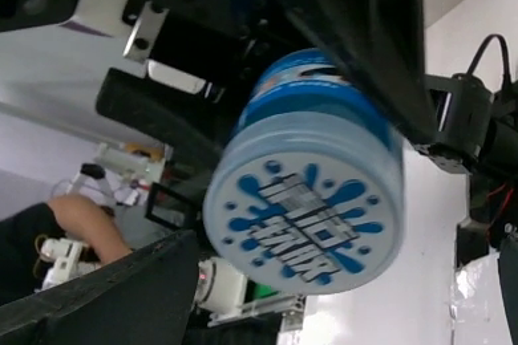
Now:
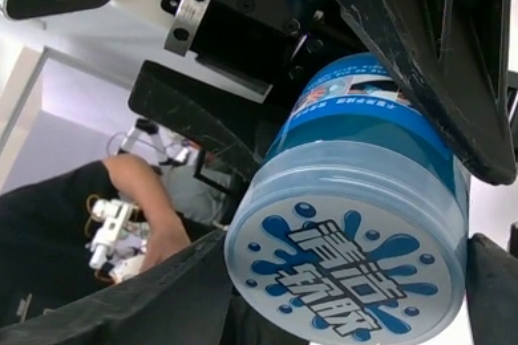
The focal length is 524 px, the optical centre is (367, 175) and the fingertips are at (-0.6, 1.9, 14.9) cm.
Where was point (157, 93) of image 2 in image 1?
[122, 97]
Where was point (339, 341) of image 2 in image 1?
[304, 288]
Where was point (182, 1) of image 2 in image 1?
[142, 14]
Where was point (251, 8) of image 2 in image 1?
[206, 17]
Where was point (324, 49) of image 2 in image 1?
[270, 51]
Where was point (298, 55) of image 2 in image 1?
[247, 57]
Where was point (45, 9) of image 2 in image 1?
[17, 24]
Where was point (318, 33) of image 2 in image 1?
[265, 37]
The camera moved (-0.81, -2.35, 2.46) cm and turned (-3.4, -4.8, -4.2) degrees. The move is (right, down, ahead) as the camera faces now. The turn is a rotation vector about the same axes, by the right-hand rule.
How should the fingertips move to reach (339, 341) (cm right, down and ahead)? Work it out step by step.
In image 1: (304, 288)
Lens distortion: small
Corrected for the turn = (304, 288) rotated by (3.4, 4.8, 4.2) degrees = (342, 252)
Disparity in y = 252 - 341 = -89 px
Pixels from centre = 252 - 175 = 77 px
Depth = (focal length × move down - pixels from centre × move ahead) / disparity = (524 × (-2.35) - 77 × 2.46) / (-89) = (-1231.4 - 189.42) / (-89) = -1420.82 / (-89) = 16.0 cm
Right of the camera = (x - centre x) × depth / focal length = (339 - 367) × 16.0 / 524 = -0.9 cm
Down from the camera = (y - centre y) × depth / focal length = (341 - 175) × 16.0 / 524 = 5.1 cm
Offset = (right, down, depth) - fingertips = (-0.9, 5.1, 16.0) - (-0.6, 1.9, 14.9) = (-0.3, 3.2, 1.1) cm
Between the fingers? no
